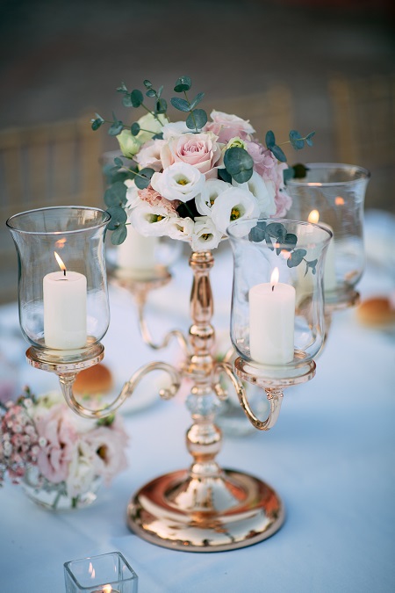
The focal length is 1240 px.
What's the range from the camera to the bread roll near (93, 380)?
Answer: 179.4 centimeters
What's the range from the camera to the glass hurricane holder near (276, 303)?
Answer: 131.2 centimeters
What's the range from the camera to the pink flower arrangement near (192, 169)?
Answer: 133.1 centimeters
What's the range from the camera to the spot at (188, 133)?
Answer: 137.7 centimeters
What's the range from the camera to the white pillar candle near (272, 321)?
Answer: 132.0 centimeters
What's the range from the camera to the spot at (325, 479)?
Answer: 160.4 centimeters
